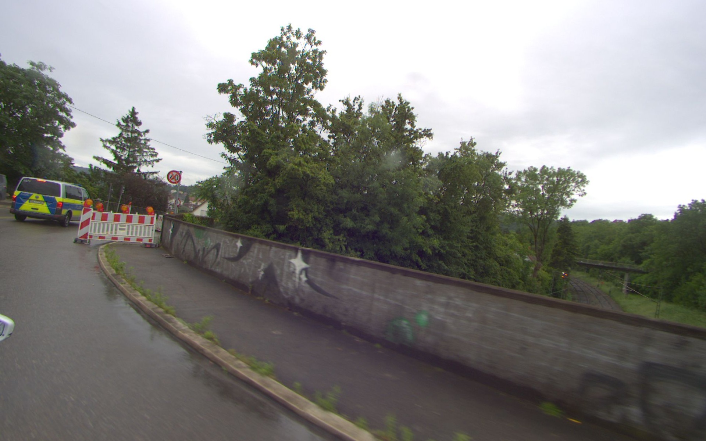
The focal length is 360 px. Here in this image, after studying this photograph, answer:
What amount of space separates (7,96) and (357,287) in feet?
108

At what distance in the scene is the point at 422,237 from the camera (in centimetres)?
2565

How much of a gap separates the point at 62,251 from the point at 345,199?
12.8m

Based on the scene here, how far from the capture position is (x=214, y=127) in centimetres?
2226

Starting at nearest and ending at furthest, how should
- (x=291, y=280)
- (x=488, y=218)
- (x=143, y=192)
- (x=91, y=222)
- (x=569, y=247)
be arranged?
1. (x=291, y=280)
2. (x=91, y=222)
3. (x=488, y=218)
4. (x=143, y=192)
5. (x=569, y=247)

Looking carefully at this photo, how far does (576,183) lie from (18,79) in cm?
6182

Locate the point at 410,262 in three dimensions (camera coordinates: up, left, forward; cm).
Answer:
(-210, -372, 2434)

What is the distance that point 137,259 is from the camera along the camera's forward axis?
31.4 feet

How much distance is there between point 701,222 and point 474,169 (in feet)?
175

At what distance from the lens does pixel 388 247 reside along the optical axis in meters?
21.6

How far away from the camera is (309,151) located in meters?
19.7

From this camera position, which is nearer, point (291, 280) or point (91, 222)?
point (291, 280)

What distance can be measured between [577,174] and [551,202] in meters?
5.56

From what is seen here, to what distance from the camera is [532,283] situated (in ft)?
160

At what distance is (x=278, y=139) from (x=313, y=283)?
1519 centimetres

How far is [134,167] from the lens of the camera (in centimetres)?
4566

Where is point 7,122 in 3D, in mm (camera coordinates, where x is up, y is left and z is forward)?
(6908, 23235, 24260)

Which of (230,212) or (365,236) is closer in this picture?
(230,212)

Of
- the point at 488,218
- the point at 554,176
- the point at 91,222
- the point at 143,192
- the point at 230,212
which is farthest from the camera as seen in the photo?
the point at 554,176

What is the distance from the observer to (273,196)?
20.2m

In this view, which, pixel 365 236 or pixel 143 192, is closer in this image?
pixel 365 236

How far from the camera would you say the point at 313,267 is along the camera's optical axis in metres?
5.64

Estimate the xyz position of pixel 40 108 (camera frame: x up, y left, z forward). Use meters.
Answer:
(8.34, 22.22, 25.70)
